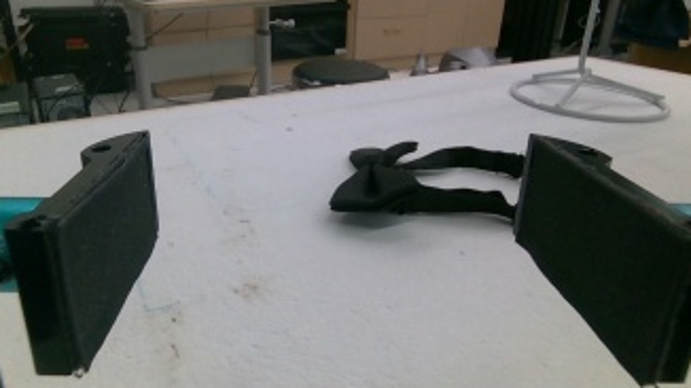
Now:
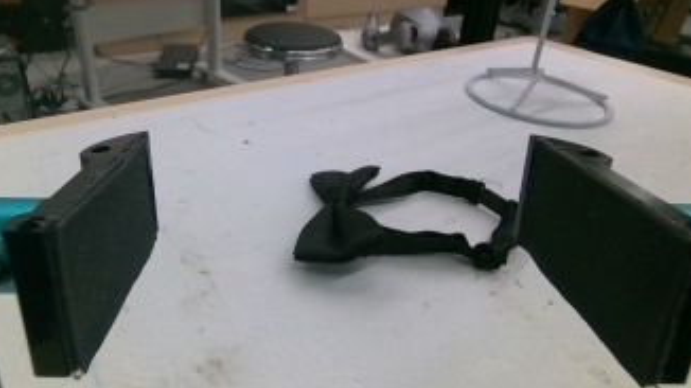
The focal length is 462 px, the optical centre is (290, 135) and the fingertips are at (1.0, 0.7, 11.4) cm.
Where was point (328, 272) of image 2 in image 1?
[365, 225]
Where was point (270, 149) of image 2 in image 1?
[312, 134]
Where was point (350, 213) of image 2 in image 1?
[386, 171]
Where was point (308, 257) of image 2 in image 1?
[344, 206]
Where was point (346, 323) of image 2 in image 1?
[380, 263]
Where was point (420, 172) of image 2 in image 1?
[459, 148]
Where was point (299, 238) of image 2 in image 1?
[336, 191]
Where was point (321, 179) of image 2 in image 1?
[359, 153]
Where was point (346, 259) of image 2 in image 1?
[381, 208]
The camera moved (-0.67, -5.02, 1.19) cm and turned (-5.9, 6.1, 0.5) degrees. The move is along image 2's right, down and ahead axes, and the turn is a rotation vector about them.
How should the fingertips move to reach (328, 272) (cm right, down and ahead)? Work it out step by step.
Same point in image 1: (365, 225)
Lens distortion: small
With the camera's turn undone = (365, 225) rotated by (5.9, -6.1, -0.5) degrees = (315, 175)
Parallax in y = 175 - 272 = -97 px
Pixels from centre = 175 - 135 = 40 px
Depth = (focal length * move down - pixels from centre * move ahead) / parallax = (462 * (-5.02) - 40 * 1.19) / (-97) = (-2319.24 - 47.6) / (-97) = -2366.84 / (-97) = 24.4 cm
Right of the camera = (x - centre x) * depth / focal length = (328 - 290) * 24.4 / 462 = 2.0 cm
Down from the camera = (y - centre y) * depth / focal length = (272 - 135) * 24.4 / 462 = 7.2 cm
Offset = (right, down, depth) - fingertips = (2.0, 7.2, 24.4) - (1.0, 0.7, 11.4) = (1.0, 6.5, 13.0) cm
If I closed now, would that point be between the fingertips? no
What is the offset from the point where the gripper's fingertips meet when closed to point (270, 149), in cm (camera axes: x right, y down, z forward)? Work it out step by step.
Same point in image 1: (312, 134)
Lens distortion: small
With the camera's turn undone = (312, 134) rotated by (5.9, -6.1, -0.5) degrees = (262, 86)
Parallax in y = 86 - 149 = -63 px
Pixels from centre = 86 - 135 = -49 px
Depth = (focal length * move down - pixels from centre * move ahead) / parallax = (462 * (-5.02) - (-49) * 1.19) / (-63) = (-2319.24 - (-58.31)) / (-63) = -2260.93 / (-63) = 35.9 cm
Right of the camera = (x - centre x) * depth / focal length = (270 - 290) * 35.9 / 462 = -1.6 cm
Down from the camera = (y - centre y) * depth / focal length = (149 - 135) * 35.9 / 462 = 1.1 cm
Offset = (right, down, depth) - fingertips = (-1.6, 1.1, 35.9) - (1.0, 0.7, 11.4) = (-2.6, 0.4, 24.5) cm
If I closed now, would that point be between the fingertips? no
